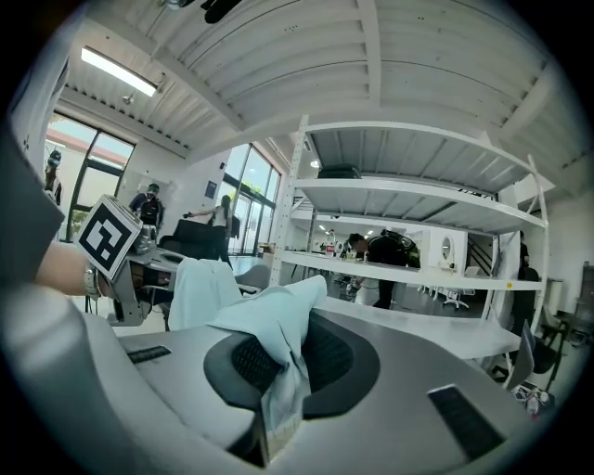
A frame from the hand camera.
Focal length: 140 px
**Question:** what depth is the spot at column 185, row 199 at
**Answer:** around 2817 millimeters

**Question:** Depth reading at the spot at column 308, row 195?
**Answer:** around 918 millimeters

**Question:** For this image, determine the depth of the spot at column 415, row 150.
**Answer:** around 719 millimeters

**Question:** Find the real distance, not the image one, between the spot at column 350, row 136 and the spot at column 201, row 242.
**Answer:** around 1418 millimeters

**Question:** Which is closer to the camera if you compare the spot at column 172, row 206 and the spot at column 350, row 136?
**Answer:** the spot at column 350, row 136

